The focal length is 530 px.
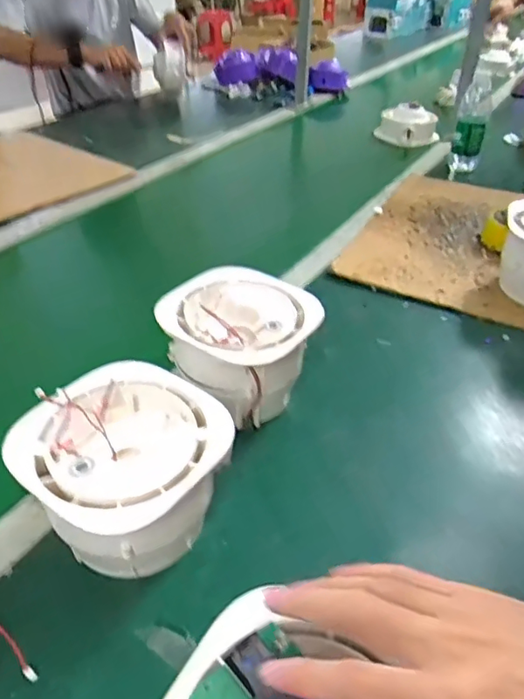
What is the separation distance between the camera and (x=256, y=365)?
0.468 m

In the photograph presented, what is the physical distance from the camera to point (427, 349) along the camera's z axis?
0.648 meters

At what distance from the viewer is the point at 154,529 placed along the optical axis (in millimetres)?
377

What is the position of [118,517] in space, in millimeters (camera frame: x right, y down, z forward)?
(-92, 107, 338)

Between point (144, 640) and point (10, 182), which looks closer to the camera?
point (144, 640)

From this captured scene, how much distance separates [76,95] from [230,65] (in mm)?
551

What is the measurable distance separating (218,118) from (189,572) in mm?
1642

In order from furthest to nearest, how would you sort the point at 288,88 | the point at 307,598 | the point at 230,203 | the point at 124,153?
1. the point at 230,203
2. the point at 288,88
3. the point at 124,153
4. the point at 307,598

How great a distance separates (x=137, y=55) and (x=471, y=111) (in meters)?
1.171

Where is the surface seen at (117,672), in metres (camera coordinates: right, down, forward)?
(-0.095, 0.213, 0.350)

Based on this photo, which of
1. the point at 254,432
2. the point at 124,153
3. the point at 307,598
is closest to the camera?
the point at 307,598

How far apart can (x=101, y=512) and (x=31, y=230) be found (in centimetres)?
65.7

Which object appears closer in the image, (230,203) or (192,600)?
(192,600)

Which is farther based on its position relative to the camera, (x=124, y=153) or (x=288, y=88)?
(x=288, y=88)

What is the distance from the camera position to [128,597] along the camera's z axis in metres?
0.392

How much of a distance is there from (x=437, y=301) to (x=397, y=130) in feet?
2.601

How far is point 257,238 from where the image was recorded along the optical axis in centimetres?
194.5

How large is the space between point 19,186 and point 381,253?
2.289 feet

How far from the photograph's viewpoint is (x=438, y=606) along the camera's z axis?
0.782ft

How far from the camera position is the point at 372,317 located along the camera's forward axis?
673mm

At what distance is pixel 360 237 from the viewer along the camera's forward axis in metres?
0.828

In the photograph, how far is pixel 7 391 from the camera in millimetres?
1115

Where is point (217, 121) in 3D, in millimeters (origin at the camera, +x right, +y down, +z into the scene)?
(-146, -758, 1760)
